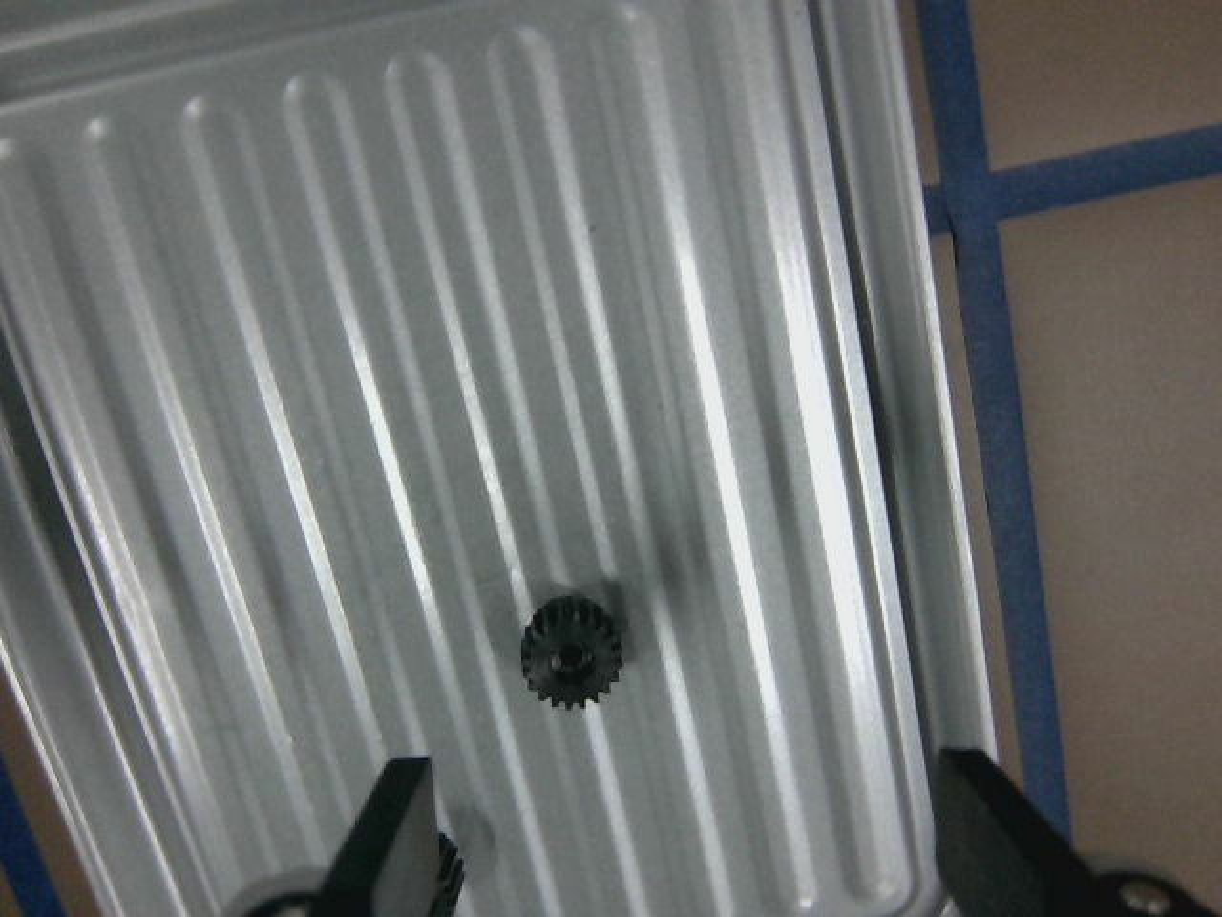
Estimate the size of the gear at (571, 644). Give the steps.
Actual size ≈ 2.3 cm
Edges: (571, 597), (571, 705)
Size in the image = 705 - 597 = 108 px
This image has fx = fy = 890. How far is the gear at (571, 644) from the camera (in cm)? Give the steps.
Distance = focal length · actual size / size in the image = 890 · 2.3 / 108 = 19.0 cm
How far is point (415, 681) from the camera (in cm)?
19.9
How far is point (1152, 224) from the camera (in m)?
0.184
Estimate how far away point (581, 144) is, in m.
0.177
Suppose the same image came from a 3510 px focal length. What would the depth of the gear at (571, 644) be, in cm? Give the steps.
Distance = focal length · actual size / size in the image = 3510 · 2.3 / 108 = 74.7 cm
